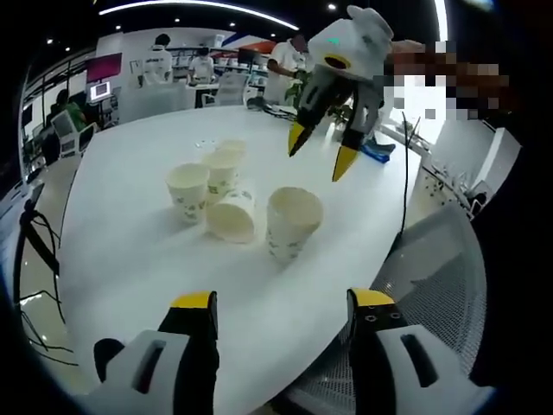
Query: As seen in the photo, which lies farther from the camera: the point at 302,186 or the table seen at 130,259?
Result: the point at 302,186
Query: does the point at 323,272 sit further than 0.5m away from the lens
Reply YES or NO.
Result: NO
